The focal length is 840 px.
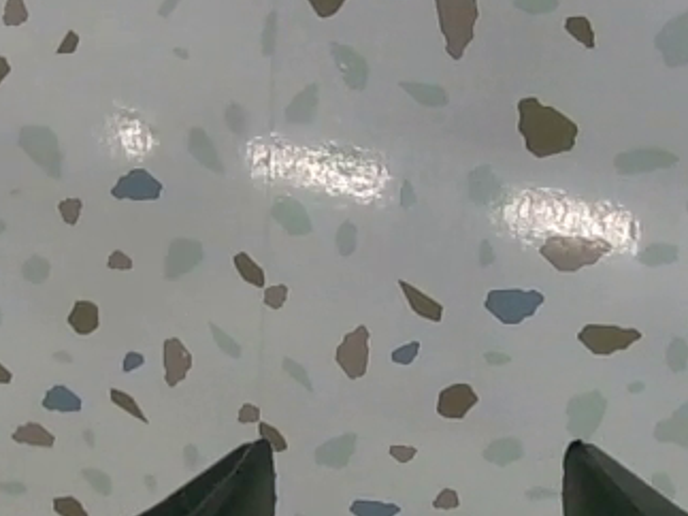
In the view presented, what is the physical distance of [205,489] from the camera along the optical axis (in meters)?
0.119

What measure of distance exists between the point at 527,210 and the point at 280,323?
0.097 metres

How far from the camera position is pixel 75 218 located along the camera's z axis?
31.4 cm

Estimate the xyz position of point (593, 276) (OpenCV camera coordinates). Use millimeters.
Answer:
(78, 6, 257)

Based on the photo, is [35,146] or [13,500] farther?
[13,500]

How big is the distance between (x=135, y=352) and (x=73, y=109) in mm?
90

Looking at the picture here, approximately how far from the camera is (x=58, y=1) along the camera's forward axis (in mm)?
288

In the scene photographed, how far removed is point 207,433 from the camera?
0.328m

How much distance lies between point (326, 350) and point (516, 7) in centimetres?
12.9

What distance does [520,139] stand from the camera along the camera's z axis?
0.251 meters

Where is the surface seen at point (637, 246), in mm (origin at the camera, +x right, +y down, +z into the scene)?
(89, -4, 249)

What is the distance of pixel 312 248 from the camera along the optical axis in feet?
0.939

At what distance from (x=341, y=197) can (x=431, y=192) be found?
0.098ft

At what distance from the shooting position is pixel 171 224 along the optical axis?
0.302 meters

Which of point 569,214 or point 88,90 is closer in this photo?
point 569,214

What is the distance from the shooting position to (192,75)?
280 mm

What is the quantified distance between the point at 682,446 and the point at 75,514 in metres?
0.256

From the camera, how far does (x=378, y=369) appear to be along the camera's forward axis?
0.293m

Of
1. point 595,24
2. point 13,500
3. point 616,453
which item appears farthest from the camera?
point 13,500

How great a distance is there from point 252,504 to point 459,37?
16.3 cm

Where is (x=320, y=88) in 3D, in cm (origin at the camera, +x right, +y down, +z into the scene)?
(-0.7, -5.1, 26.8)

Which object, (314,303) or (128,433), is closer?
(314,303)

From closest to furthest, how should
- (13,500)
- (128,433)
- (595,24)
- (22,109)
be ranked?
(595,24) < (22,109) < (128,433) < (13,500)
